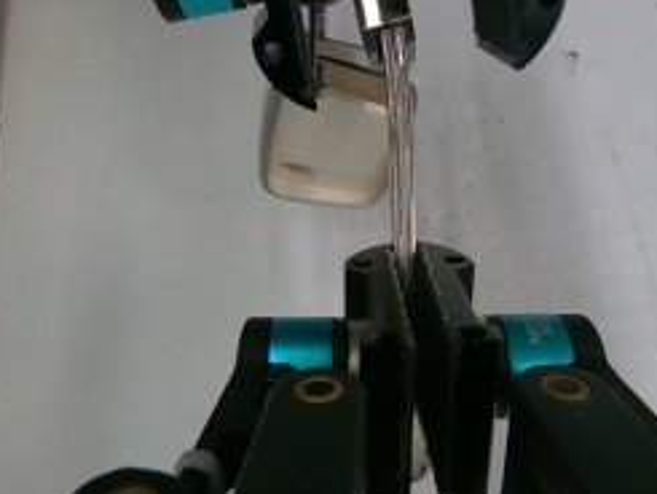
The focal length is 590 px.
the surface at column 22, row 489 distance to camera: 0.199 m
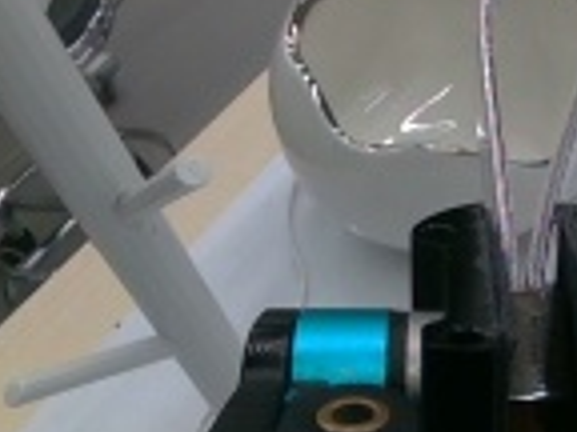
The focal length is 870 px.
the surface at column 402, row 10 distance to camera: 0.362 m
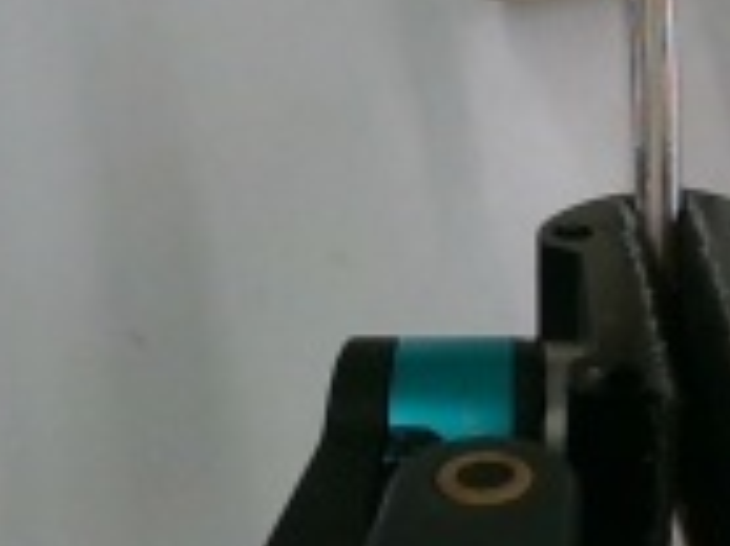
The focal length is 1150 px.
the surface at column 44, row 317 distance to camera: 0.197 m
